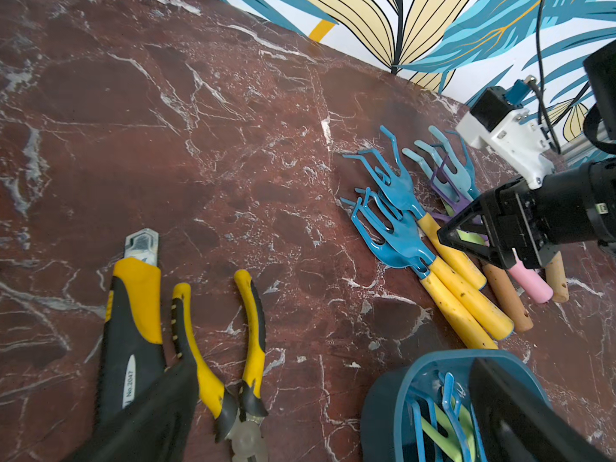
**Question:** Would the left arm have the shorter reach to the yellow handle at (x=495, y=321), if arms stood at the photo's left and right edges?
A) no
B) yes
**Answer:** A

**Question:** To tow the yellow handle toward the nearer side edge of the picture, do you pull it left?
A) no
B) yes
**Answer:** A

